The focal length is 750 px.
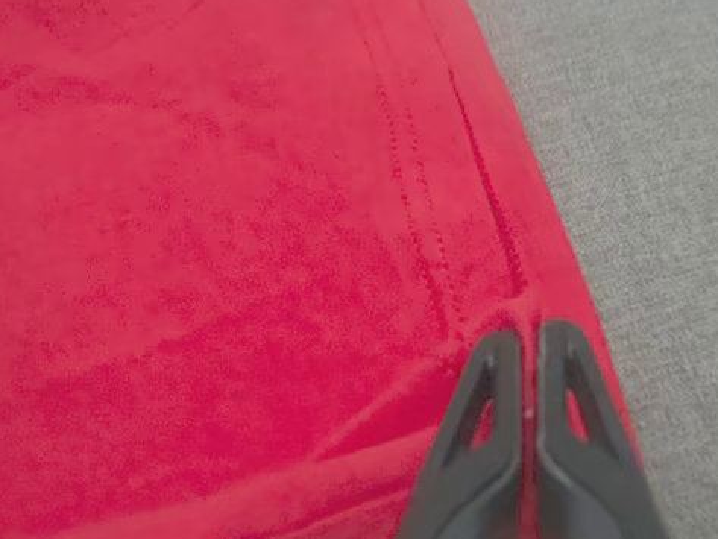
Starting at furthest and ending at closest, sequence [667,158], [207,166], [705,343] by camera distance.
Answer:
[207,166], [667,158], [705,343]

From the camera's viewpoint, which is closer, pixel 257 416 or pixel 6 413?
pixel 257 416

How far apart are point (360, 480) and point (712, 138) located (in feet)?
0.33

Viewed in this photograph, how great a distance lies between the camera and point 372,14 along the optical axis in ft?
0.61

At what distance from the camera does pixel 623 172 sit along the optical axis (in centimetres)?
15.5

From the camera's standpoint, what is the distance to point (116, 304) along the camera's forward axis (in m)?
0.18

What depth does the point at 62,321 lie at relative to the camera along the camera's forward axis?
179 millimetres

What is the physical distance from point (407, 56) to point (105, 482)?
10.9 cm

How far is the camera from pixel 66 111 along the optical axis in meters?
0.21

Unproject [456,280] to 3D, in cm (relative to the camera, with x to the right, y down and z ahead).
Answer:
(1.8, 0.2, 14.3)

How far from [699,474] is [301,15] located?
144mm

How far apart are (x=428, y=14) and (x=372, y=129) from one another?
3.3 centimetres

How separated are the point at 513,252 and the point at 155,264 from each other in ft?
0.27

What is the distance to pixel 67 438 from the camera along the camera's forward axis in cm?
16.4

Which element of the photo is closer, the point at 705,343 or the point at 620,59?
the point at 705,343

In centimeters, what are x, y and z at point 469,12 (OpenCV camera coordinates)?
(2.7, -6.4, 18.6)

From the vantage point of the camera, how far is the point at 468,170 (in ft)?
0.50

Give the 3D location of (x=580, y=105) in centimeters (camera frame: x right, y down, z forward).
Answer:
(5.1, -3.8, 16.7)

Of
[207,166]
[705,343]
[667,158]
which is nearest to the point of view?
[705,343]

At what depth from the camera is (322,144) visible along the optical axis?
0.18 meters

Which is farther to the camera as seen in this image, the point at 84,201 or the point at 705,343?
the point at 84,201

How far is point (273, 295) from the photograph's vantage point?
0.16m
